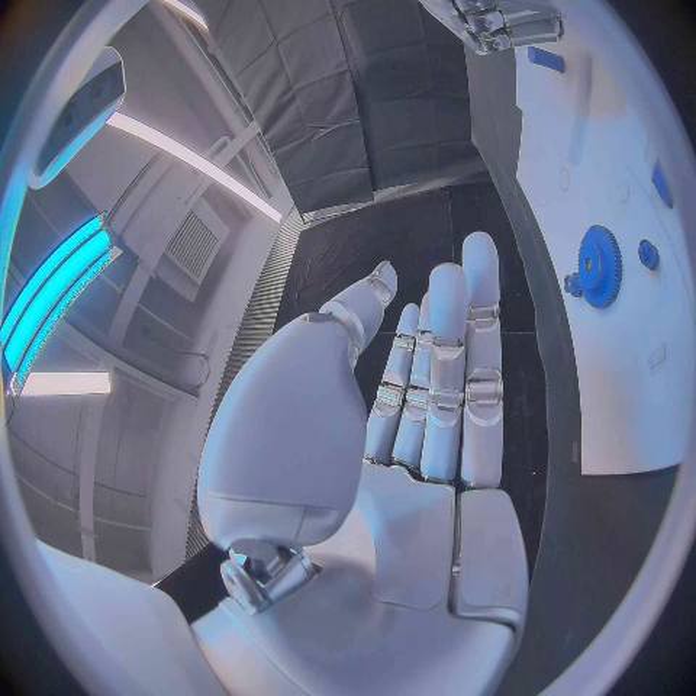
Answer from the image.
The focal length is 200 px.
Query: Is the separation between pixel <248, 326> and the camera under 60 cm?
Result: nope
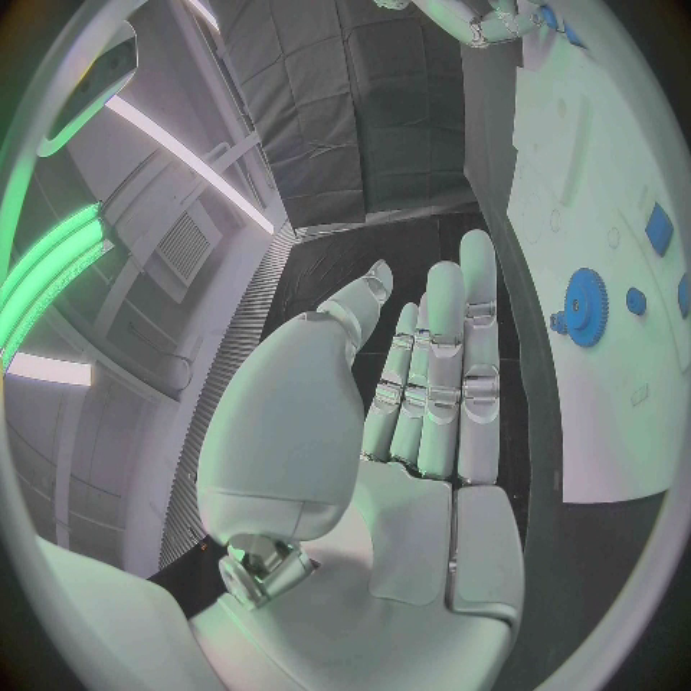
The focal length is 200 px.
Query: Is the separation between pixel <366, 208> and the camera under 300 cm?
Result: yep
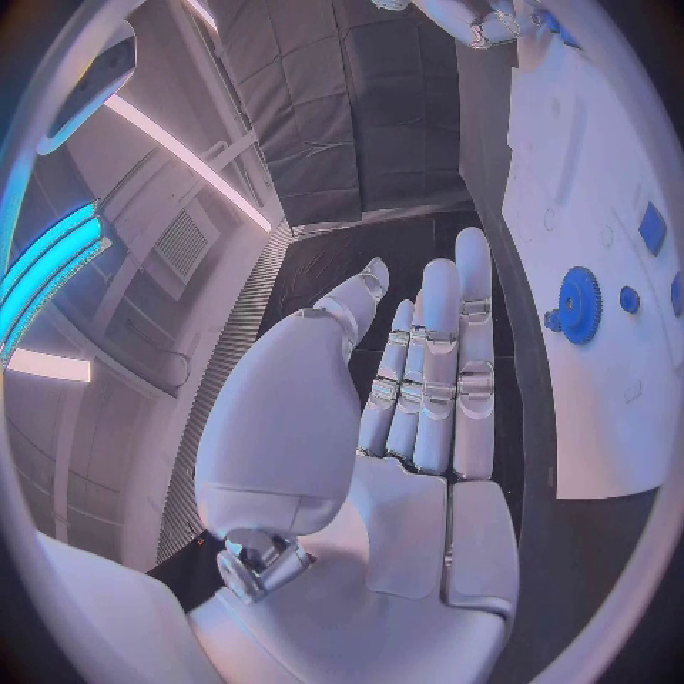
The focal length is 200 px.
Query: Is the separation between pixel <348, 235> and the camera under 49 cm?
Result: nope
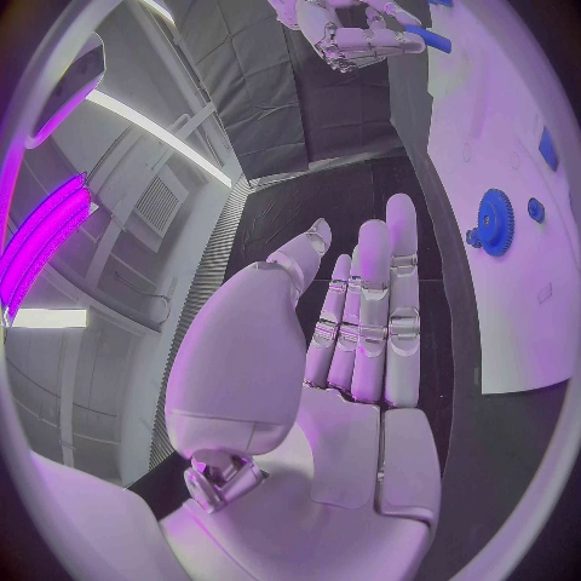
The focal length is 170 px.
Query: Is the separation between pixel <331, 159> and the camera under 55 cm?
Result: nope
